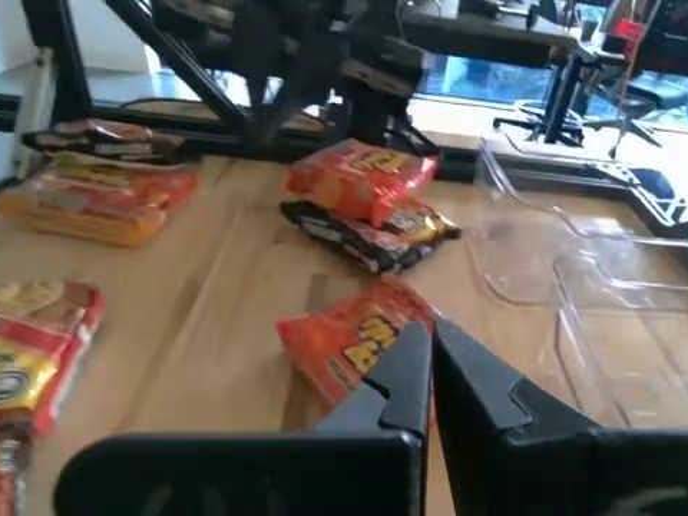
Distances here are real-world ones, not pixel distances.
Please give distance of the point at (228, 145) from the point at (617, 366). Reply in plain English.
Around 50.1 cm.
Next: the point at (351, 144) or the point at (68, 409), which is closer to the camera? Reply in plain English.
The point at (68, 409) is closer.
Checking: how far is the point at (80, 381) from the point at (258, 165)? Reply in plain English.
Approximately 34.7 cm.
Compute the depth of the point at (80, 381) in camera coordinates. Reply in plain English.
That's 32.0 cm.
